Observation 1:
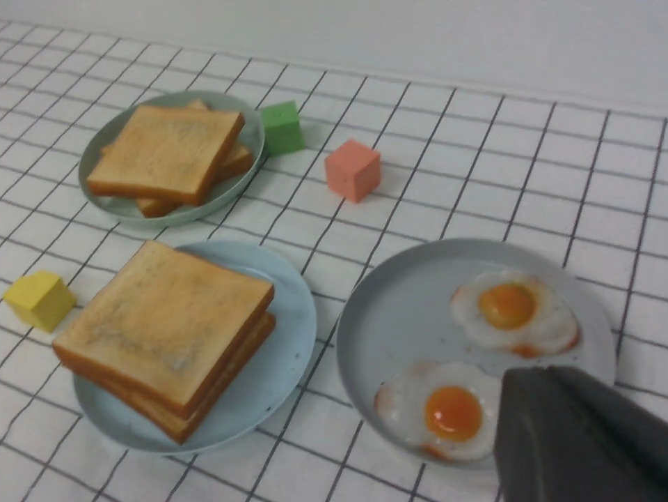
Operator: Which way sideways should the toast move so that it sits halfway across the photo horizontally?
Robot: right
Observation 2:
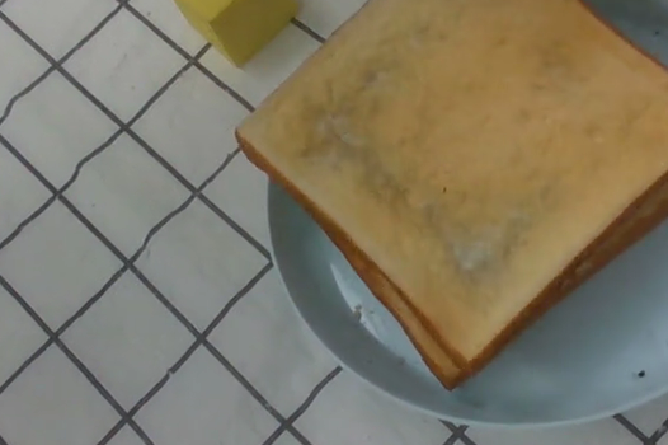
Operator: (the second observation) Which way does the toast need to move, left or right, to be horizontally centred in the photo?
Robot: left
